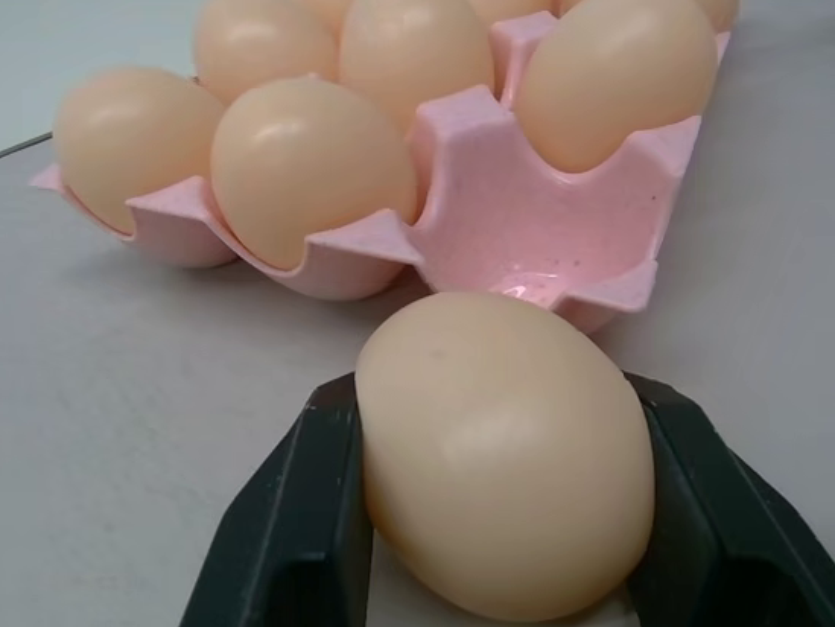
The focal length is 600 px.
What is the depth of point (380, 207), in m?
0.113
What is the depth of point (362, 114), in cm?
11.4
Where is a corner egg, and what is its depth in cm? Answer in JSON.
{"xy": [309, 159], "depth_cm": 10.6}
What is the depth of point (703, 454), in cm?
7.3
